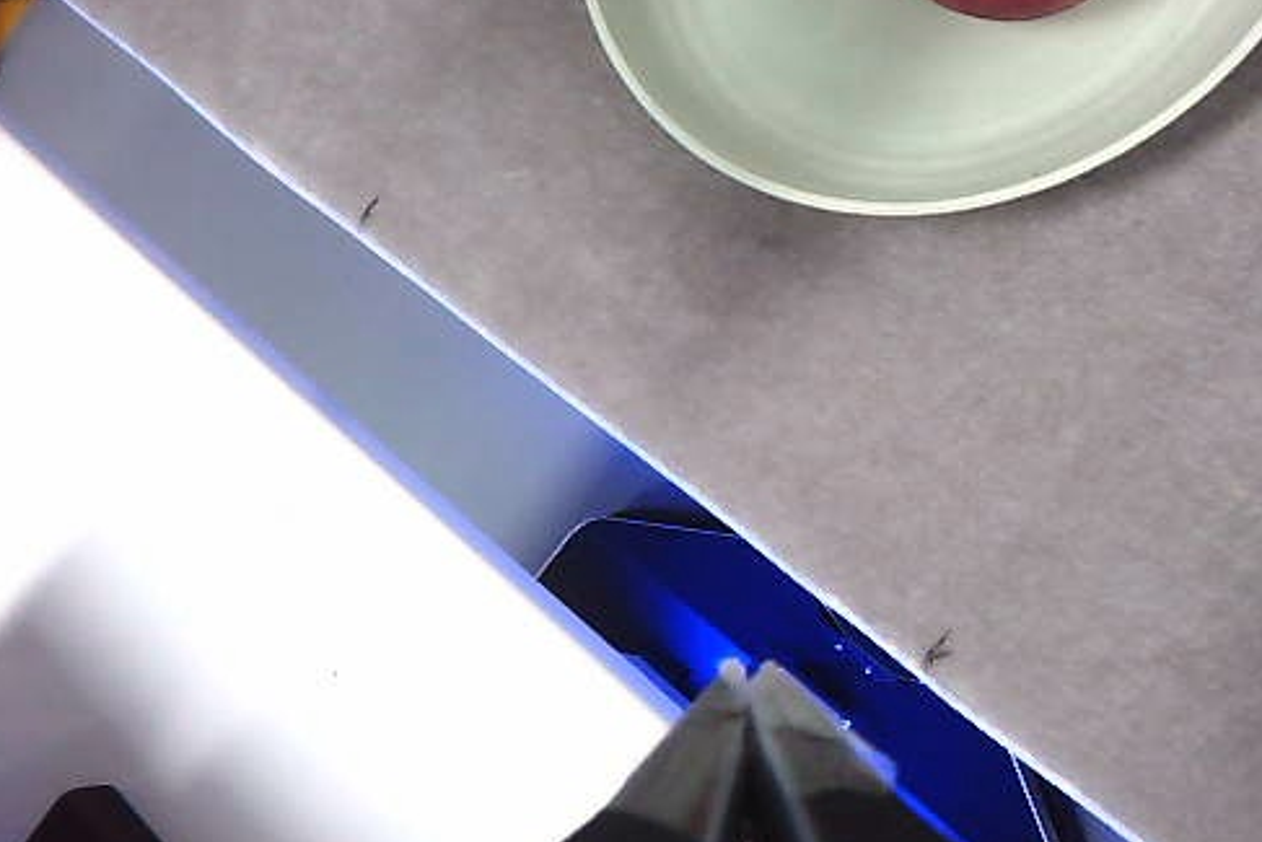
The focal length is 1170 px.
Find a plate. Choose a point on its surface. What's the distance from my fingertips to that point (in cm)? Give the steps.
Where the fingertips would meet: pixel (750, 703), depth ≈ 13.4 cm
Plate: pixel (757, 14), depth ≈ 33.5 cm
Ahead = object depth - fingertip depth = 33.5 - 13.4 = 20.1 cm
Right of the fingertips ≈ 0.2 cm
Down from the fingertips ≈ -15.9 cm
Total distance = √(ahead² + right² + down²) = √(20.1² + 0.2² + (-15.9)²) = 25.6 cm
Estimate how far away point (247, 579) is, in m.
0.365
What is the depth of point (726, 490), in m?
0.318
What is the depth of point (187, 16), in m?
0.398
